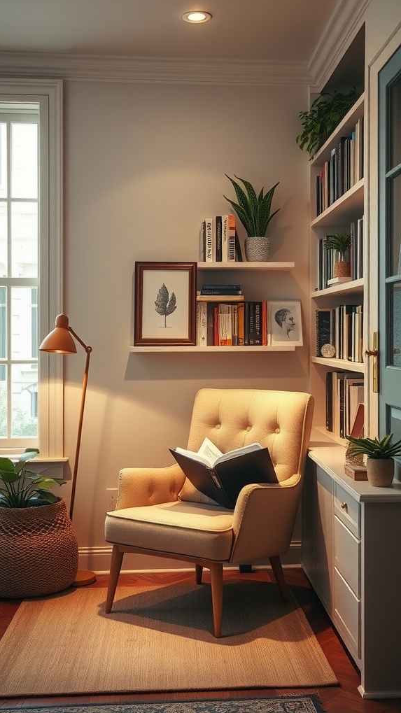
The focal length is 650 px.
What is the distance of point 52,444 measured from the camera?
139 inches

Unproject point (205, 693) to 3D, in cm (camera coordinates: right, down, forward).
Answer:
(2, 118, 228)

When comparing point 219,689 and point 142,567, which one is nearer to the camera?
point 219,689

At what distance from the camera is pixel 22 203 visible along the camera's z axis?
361cm

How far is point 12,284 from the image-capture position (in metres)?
3.60

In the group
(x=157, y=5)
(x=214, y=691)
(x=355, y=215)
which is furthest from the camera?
(x=355, y=215)

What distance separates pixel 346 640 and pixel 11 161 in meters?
2.93

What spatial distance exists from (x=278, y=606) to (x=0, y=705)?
132cm

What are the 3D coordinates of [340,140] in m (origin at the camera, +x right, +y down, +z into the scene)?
(0.68, -1.05, 3.13)

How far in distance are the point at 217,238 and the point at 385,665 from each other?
2.17 metres

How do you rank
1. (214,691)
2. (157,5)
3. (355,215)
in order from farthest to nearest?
1. (355,215)
2. (157,5)
3. (214,691)

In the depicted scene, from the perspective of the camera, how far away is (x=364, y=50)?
2898 mm

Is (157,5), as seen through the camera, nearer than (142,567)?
Yes

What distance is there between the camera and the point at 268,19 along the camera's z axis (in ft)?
9.96

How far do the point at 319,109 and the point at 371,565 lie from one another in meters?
2.38

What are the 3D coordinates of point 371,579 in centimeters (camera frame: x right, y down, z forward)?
(59, 77, 222)

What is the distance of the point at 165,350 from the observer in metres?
3.46

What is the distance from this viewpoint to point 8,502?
3.22m

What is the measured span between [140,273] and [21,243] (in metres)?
0.70

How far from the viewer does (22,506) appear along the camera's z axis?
322cm

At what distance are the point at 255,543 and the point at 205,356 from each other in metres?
1.17

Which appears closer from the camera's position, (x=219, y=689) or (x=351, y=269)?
(x=219, y=689)

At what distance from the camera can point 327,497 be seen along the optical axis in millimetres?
2829
